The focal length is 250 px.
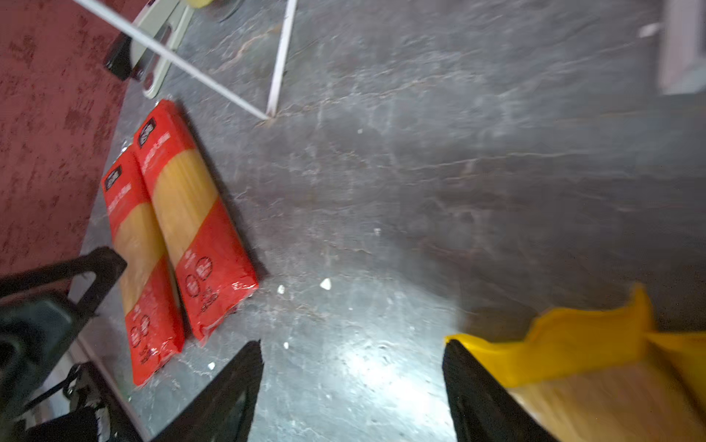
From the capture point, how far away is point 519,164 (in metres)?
0.151

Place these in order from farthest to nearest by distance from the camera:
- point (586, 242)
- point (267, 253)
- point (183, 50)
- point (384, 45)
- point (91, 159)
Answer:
1. point (91, 159)
2. point (183, 50)
3. point (267, 253)
4. point (384, 45)
5. point (586, 242)

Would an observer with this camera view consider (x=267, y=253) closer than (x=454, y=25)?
No

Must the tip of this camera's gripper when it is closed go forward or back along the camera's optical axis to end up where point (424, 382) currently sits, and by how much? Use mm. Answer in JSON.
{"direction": "forward", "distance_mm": 65}

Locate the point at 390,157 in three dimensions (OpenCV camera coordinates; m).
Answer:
(0.033, -0.043, 0.191)

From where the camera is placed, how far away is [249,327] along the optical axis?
0.237m

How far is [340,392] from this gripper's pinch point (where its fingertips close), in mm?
115

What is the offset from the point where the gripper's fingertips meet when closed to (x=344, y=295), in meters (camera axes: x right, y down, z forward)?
(-0.004, 0.006, 0.099)

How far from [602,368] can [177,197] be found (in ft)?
1.148

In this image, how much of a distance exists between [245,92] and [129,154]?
0.213m

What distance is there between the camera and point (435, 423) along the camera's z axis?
0.154 meters

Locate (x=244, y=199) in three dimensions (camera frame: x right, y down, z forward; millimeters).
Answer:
(-111, -17, 264)

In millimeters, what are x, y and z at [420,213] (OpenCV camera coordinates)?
(51, -2, 175)

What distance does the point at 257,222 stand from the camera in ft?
0.821

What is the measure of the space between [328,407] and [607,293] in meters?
0.188

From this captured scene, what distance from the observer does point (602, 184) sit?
132mm

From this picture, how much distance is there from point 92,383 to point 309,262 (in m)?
0.385

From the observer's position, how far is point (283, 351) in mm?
215

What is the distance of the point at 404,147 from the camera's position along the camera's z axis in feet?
0.613

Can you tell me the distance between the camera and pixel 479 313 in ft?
0.494

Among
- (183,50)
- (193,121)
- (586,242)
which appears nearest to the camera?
(586,242)

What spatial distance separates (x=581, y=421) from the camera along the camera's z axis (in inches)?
4.13

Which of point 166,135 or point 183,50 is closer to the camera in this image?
point 166,135

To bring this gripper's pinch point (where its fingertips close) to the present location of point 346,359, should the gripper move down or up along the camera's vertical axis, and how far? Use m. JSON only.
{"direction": "down", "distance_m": 0.049}

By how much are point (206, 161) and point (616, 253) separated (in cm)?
37.0

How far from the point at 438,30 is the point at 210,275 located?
0.272 m

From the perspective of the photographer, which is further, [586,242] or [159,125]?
[159,125]
